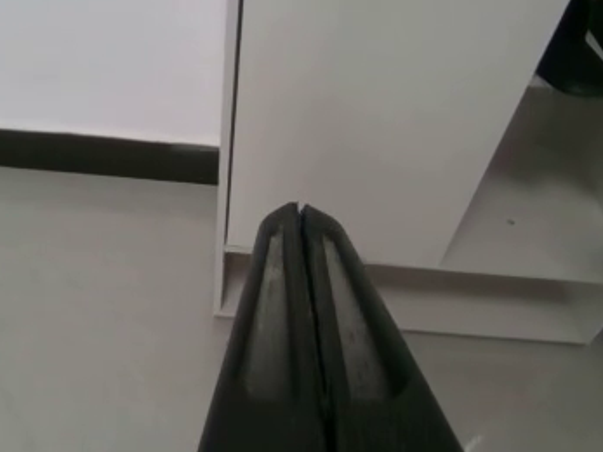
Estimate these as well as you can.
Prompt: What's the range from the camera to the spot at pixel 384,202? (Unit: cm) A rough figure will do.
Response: 55 centimetres.

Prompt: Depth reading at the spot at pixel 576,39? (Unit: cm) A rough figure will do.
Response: 56 centimetres.

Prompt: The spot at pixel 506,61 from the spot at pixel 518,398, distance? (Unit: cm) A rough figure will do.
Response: 42 centimetres.

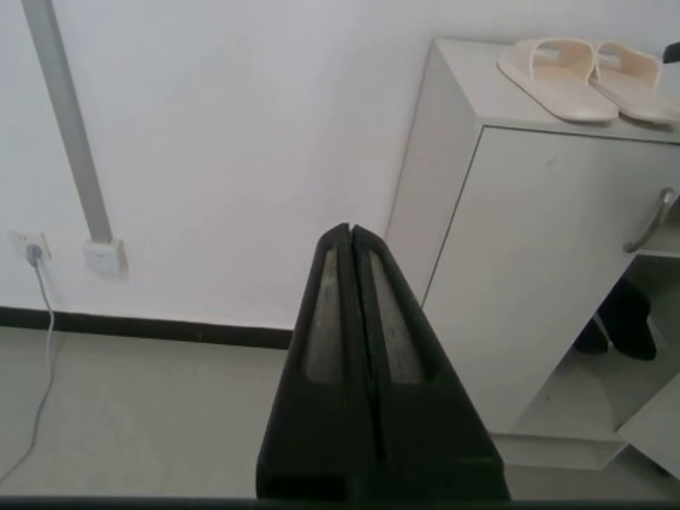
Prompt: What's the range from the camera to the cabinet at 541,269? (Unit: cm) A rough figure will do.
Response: 58 centimetres.

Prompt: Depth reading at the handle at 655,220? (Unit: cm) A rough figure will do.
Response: 52 centimetres.

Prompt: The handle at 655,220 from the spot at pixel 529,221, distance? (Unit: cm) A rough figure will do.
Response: 13 centimetres.

